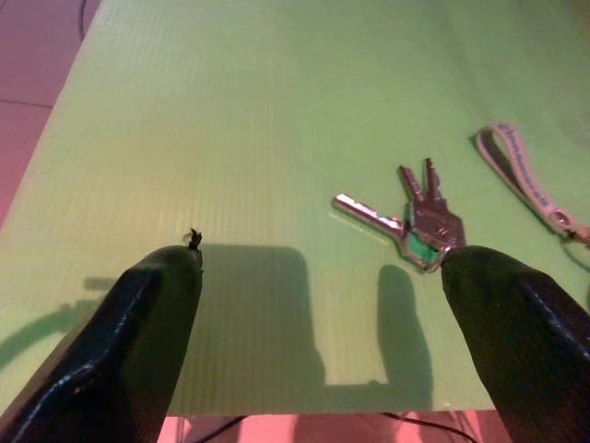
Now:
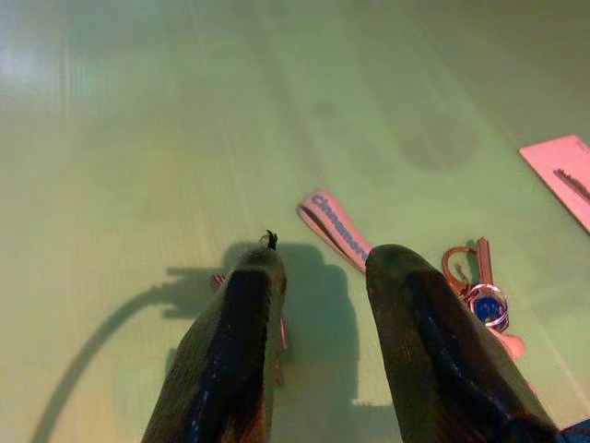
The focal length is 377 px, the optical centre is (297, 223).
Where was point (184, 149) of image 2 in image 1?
[366, 56]
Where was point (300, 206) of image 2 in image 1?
[481, 132]
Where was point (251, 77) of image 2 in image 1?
[426, 22]
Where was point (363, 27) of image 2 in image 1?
[527, 18]
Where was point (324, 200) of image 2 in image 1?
[510, 130]
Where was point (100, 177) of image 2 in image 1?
[289, 50]
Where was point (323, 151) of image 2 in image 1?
[490, 102]
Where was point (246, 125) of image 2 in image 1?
[422, 58]
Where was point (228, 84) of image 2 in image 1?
[406, 20]
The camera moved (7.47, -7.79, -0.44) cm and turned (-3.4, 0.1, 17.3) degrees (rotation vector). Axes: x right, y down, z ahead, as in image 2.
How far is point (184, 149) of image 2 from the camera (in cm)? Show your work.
Match in image 1: (366, 56)
Lens distortion: small
Without the rotation = (366, 56) rotated by (3.4, -0.1, -17.3) degrees = (310, 15)
Parallax in y = 15 - 149 = -134 px
Pixels from centre = 15 - 223 = -208 px
Depth = (focal length · move down - pixels from centre · move ahead) / parallax = (377 · (-7.79) - (-208) · (-0.44)) / (-134) = (-2936.83 - 91.52) / (-134) = -3028.35 / (-134) = 22.6 cm
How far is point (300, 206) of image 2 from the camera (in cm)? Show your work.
Match in image 1: (481, 132)
Lens distortion: small
Without the rotation = (481, 132) rotated by (3.4, -0.1, -17.3) degrees = (445, 56)
Parallax in y = 56 - 206 = -150 px
Pixels from centre = 56 - 223 = -167 px
Depth = (focal length · move down - pixels from centre · move ahead) / parallax = (377 · (-7.79) - (-167) · (-0.44)) / (-150) = (-2936.83 - 73.48) / (-150) = -3010.31 / (-150) = 20.1 cm
